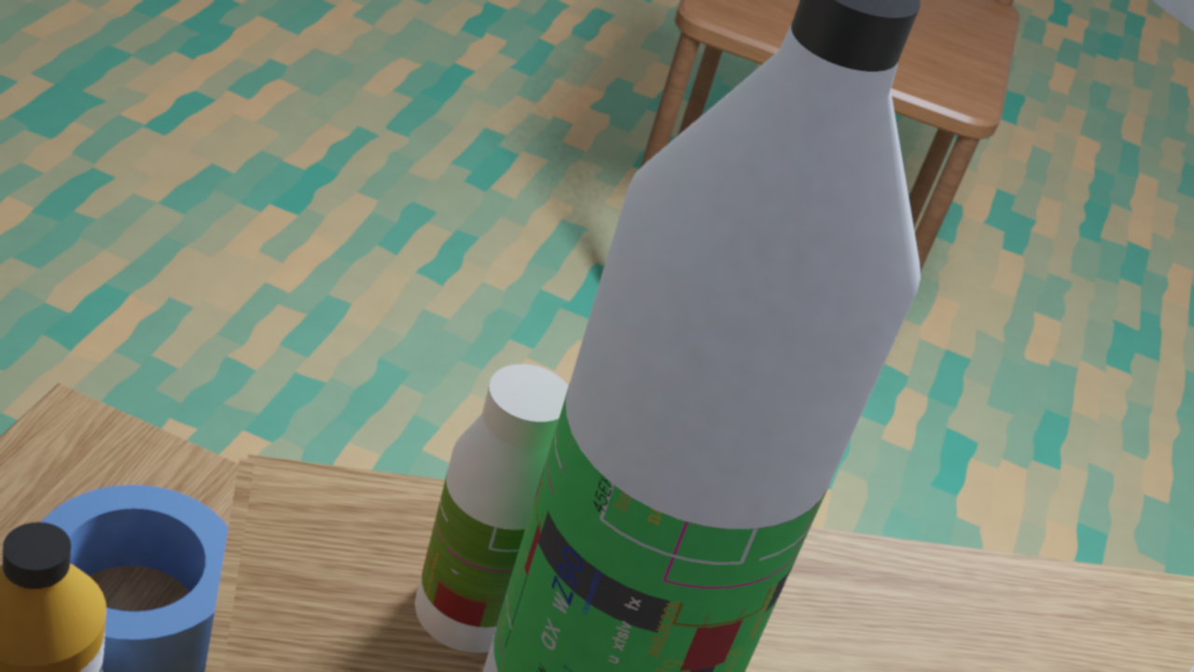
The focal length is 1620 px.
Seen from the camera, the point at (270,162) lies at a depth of 2.41 meters.
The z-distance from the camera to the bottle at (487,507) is 0.58 meters.
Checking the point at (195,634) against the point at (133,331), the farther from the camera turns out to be the point at (133,331).
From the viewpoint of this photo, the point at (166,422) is 1.95 meters away.
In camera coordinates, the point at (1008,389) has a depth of 2.41 meters.
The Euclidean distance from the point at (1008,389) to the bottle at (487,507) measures 1.95 meters.
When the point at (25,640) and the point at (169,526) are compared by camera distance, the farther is the point at (169,526).
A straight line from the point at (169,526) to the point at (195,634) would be 0.08 meters long.
